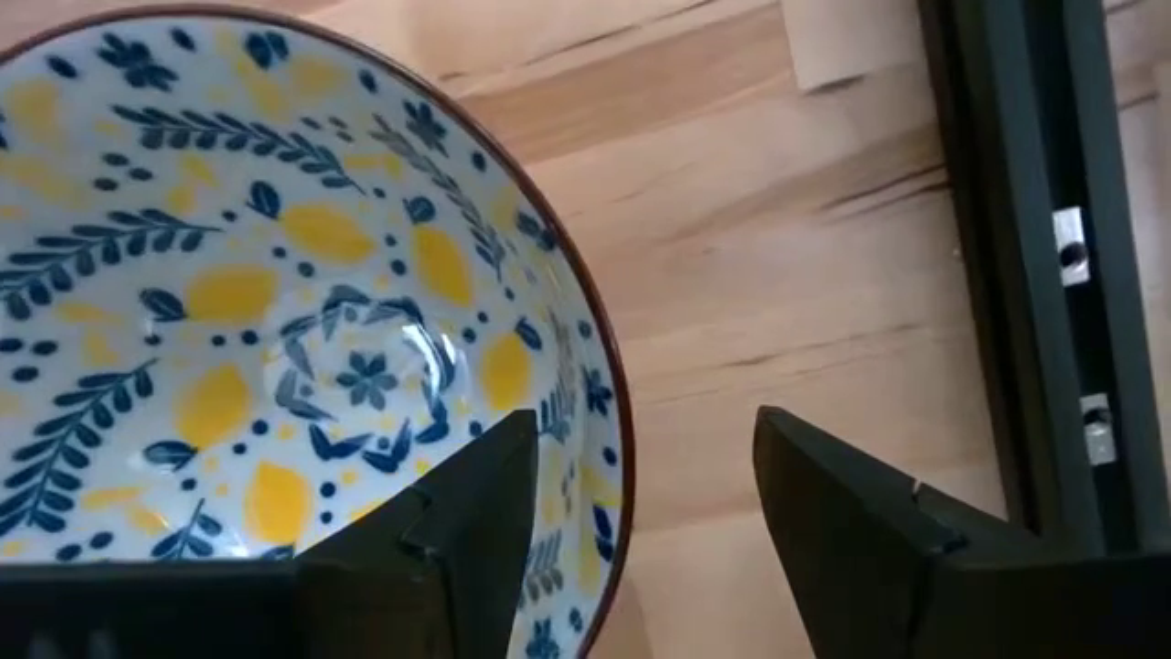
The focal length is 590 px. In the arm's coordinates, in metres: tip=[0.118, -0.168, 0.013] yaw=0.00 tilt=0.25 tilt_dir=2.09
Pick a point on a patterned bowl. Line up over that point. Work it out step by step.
Patterned bowl: pixel (299, 295)
Spot straight below the gripper: (651, 396)
Offset right in the image ≈ -0.080 m
Offset up in the image ≈ 0.023 m
Image right, in the arm's axes = (cos(yaw), sin(yaw)) = (cos(0.00), sin(0.00)) = (1.000, 0.000)
Image up, in the arm's axes = (-sin(yaw), cos(yaw)) = (0.000, 1.000)
Move = offset right × image right + offset up × image up = -0.080 × (1.000, 0.000) + 0.023 × (0.000, 1.000) = (-0.080, 0.023) m
Goal = tip + move = (0.118, -0.168) + (-0.080, 0.023) = (0.038, -0.145) m
Length of the move = √((-0.080)² + 0.023²) = 0.083 m
Lined up already (within 0.02 m)? 0.083 ≥ 0.02, so no
